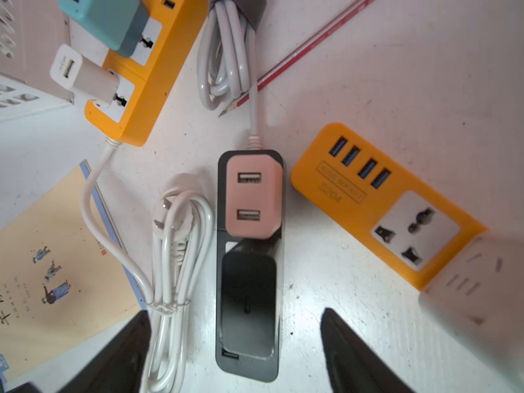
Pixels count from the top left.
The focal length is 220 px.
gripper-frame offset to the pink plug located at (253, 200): 0.3 inches to the right / 1.3 inches up / 1.7 inches forward.
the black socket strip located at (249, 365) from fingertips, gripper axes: 0.3 inches to the right / 3.5 inches down / 1.2 inches forward.
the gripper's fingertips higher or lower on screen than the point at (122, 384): Higher.
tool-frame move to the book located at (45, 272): 9.0 inches to the left / 4.0 inches down / 5.1 inches forward.
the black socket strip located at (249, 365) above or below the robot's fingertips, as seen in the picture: Below.
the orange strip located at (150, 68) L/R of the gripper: Left.
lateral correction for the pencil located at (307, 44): Right.
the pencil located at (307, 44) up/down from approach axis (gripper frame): 4.3 inches up.
